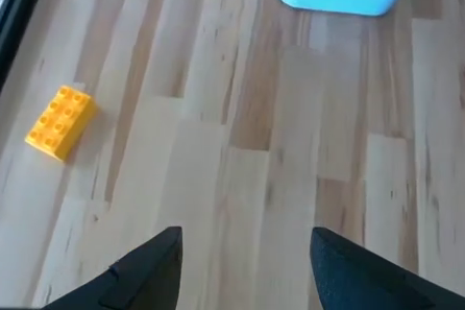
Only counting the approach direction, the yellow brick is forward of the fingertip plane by 0.199 meters.
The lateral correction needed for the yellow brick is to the left.
